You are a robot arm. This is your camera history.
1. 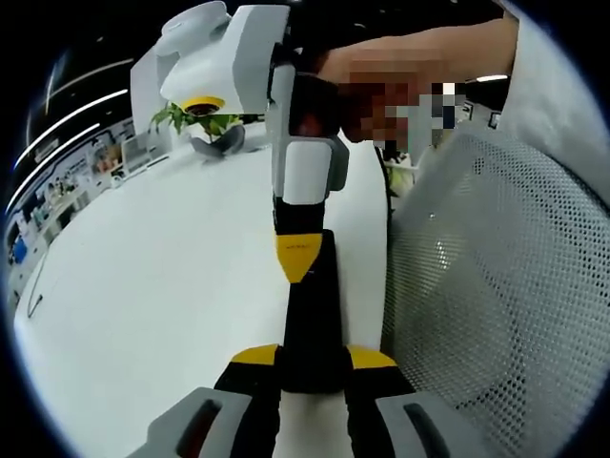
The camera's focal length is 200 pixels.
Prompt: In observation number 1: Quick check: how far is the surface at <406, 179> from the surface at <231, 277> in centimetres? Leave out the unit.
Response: 111.1

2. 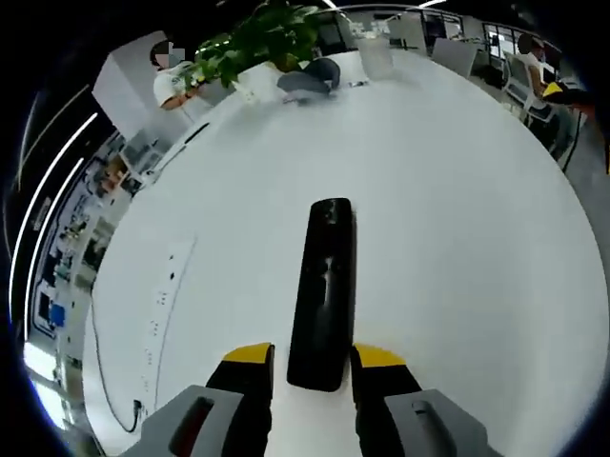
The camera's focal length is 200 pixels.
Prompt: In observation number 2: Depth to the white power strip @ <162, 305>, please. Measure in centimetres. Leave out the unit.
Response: 20.2

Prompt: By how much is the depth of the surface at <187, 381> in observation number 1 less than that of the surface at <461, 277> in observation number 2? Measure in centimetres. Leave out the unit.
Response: 3.0

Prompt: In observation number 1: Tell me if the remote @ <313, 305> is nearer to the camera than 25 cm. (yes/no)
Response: Yes.

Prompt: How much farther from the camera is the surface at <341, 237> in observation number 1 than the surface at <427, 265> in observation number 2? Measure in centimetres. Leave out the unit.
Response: 7.7

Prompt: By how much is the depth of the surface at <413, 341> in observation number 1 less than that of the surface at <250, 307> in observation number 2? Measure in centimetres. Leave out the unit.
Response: 4.7

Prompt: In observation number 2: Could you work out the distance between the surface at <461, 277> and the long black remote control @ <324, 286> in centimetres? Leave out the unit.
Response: 11.0

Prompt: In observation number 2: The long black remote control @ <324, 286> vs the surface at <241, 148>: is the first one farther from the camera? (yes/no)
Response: No.

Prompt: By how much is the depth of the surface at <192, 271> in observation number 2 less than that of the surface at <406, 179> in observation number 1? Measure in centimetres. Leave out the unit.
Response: 81.2

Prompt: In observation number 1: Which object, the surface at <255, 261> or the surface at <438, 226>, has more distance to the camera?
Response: surface at <255, 261>

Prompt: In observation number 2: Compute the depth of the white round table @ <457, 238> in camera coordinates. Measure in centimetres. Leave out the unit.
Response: 14.2

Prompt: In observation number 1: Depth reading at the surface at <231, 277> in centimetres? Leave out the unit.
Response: 17.5

